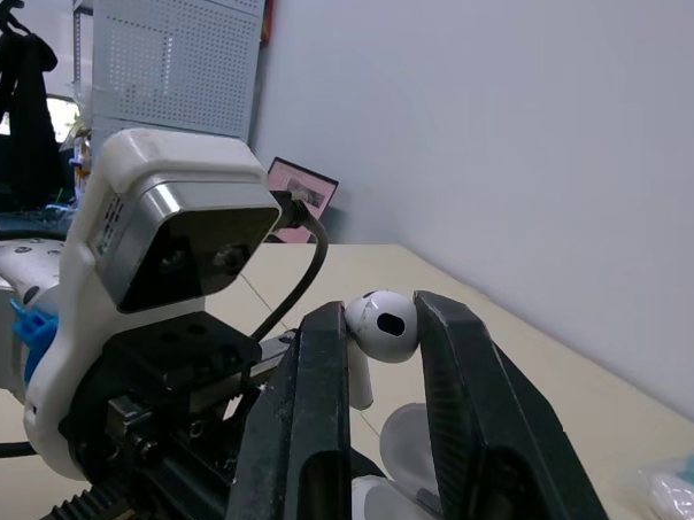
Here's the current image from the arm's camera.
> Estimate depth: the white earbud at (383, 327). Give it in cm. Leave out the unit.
9.6
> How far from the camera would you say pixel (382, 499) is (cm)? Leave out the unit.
9.5
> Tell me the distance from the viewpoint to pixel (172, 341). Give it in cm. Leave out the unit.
13.6
